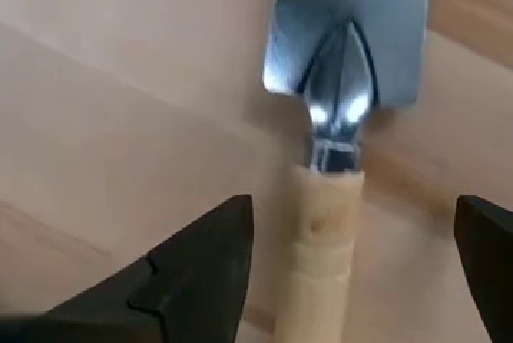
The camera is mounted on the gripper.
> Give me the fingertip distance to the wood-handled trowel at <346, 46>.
3.8 centimeters.
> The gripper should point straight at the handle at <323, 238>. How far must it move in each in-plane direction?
1.0 centimeters to the left / 0.5 centimeters down.
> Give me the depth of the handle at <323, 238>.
10.6 centimeters.
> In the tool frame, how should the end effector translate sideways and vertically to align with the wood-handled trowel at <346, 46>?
0.5 centimeters to the left / 3.7 centimeters up.
